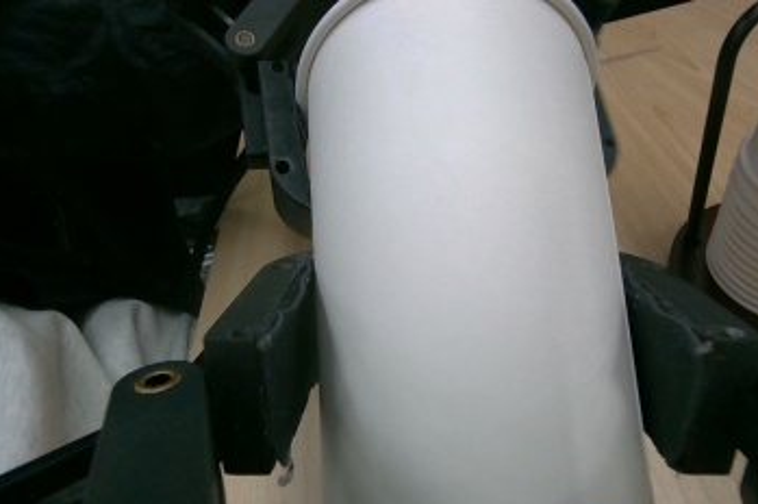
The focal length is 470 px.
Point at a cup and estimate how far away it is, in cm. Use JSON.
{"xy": [472, 261], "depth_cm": 7.3}
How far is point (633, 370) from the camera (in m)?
0.08
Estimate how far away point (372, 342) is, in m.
0.07
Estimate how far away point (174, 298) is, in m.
0.35
